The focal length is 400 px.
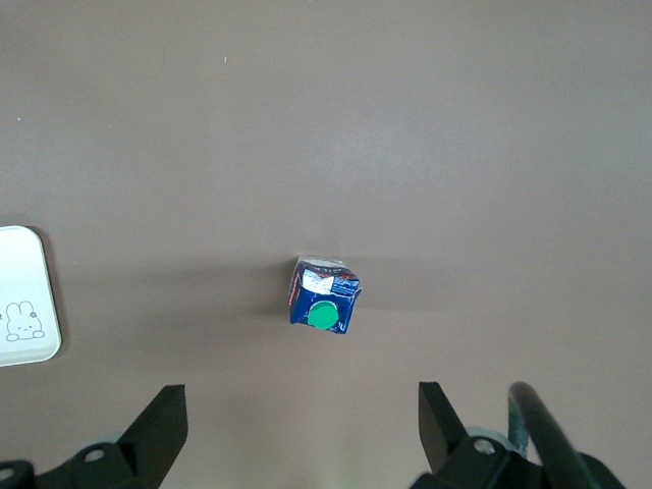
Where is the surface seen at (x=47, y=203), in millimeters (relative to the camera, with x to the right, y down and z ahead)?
(-439, -67, 609)

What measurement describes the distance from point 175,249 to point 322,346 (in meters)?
0.287

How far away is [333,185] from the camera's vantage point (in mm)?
626

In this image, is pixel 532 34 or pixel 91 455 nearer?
pixel 91 455

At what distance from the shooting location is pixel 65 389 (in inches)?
25.53

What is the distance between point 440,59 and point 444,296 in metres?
0.378

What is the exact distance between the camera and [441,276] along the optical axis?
652 mm

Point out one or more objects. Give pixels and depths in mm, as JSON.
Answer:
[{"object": "milk", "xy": [323, 296], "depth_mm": 441}]

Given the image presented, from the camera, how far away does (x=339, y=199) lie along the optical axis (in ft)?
2.064

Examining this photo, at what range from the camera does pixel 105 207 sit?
2.015ft

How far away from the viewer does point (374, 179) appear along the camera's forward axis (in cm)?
62.7

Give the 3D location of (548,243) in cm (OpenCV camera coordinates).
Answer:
(36.7, -0.4, 65.3)

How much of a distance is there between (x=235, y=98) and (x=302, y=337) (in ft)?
1.296

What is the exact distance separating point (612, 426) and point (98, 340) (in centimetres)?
90.5

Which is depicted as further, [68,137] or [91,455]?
[68,137]

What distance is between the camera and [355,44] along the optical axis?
0.600 metres

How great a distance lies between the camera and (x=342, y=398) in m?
0.672

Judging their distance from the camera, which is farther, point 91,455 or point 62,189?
point 62,189
